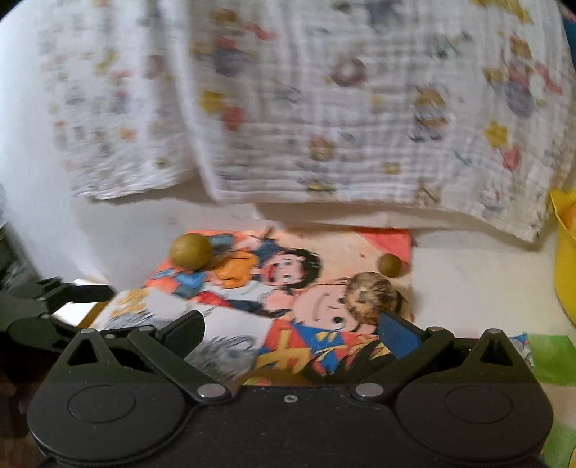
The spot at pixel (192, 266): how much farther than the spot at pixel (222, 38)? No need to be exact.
15 cm.
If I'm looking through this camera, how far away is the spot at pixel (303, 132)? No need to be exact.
27 cm.
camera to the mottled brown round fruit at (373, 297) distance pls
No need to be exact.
23 cm.
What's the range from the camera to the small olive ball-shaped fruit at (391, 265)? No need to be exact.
29 cm.
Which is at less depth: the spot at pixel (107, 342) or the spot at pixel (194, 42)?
The spot at pixel (107, 342).
